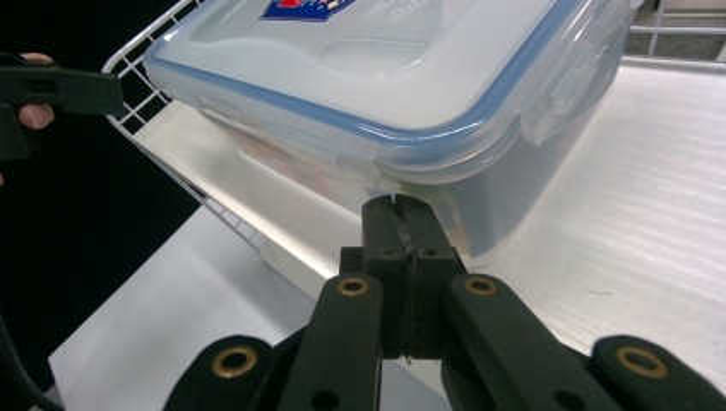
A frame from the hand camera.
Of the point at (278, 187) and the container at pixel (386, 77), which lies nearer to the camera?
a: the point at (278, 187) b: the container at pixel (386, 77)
b

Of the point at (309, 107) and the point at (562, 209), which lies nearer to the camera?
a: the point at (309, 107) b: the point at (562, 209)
a

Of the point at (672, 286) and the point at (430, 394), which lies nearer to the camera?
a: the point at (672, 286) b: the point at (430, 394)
a

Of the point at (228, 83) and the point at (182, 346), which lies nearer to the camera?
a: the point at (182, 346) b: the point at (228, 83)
b

